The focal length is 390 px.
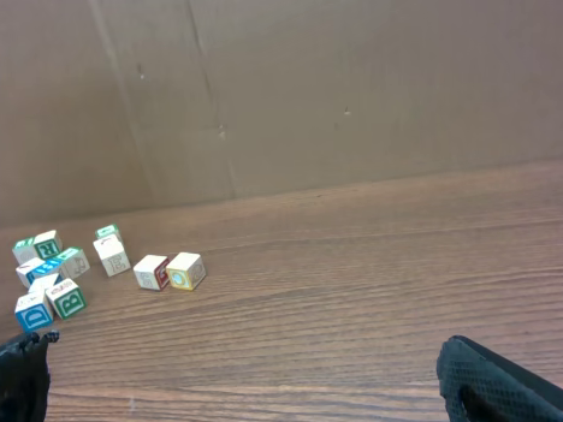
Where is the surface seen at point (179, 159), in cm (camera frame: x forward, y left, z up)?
(63.1, 16.8, 8.5)

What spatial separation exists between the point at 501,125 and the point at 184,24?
18.31 inches

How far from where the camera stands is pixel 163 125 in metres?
0.606

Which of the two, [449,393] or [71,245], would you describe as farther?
[71,245]

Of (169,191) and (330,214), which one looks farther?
(169,191)

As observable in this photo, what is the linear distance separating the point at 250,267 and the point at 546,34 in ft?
1.543

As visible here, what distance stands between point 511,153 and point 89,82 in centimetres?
64.0

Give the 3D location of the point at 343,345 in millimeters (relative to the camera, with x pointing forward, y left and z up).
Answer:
(331, -51, -113)

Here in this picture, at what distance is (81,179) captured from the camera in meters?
0.672

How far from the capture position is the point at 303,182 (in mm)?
631

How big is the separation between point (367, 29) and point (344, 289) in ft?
1.131

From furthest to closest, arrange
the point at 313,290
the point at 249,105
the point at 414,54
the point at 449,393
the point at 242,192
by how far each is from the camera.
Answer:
the point at 242,192 → the point at 249,105 → the point at 414,54 → the point at 313,290 → the point at 449,393

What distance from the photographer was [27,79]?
23.40 inches

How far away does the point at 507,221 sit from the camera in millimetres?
458

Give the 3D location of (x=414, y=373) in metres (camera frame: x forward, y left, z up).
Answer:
(0.297, -0.098, -0.121)

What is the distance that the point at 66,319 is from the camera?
1.398 feet

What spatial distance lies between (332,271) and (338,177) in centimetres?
22.9

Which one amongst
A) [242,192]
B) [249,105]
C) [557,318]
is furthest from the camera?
[242,192]

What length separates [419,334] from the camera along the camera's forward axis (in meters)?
0.330

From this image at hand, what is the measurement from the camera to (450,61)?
53.4cm

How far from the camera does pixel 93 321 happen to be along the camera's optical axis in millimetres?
414

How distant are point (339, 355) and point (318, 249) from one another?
0.540 feet

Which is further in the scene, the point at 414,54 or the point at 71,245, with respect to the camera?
the point at 71,245
